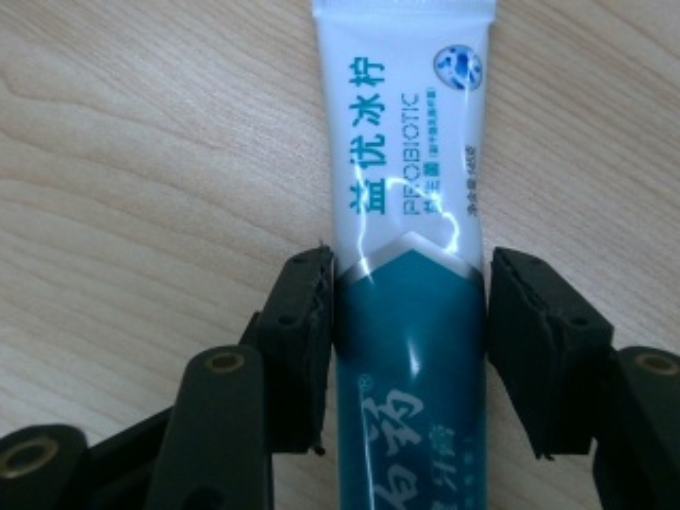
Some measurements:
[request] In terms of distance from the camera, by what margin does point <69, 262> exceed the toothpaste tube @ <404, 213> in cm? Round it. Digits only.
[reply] 3
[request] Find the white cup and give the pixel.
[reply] not in this picture
